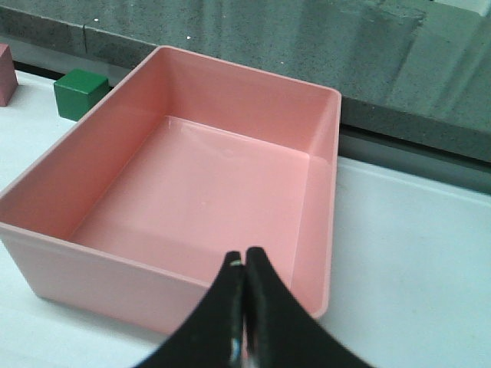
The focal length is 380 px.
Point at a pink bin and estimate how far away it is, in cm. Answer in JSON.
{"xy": [203, 160], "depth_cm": 48.9}
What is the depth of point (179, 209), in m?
0.418
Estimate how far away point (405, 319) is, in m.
0.367
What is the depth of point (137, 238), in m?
0.380
